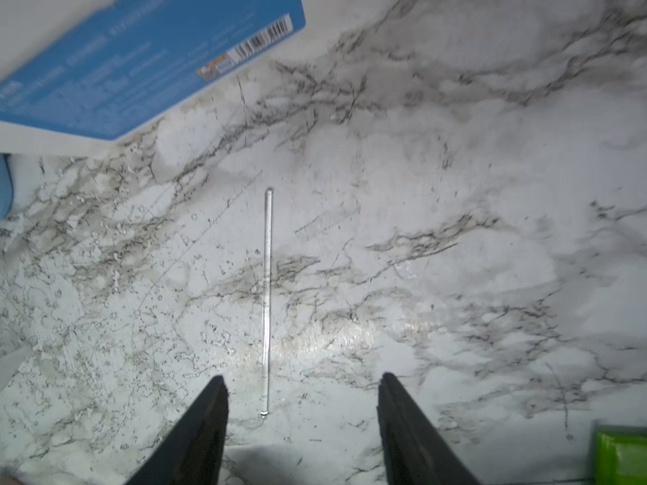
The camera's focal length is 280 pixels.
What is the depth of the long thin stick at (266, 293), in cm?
24.7
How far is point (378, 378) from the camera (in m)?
0.240
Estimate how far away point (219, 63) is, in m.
0.196
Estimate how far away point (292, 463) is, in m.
0.264
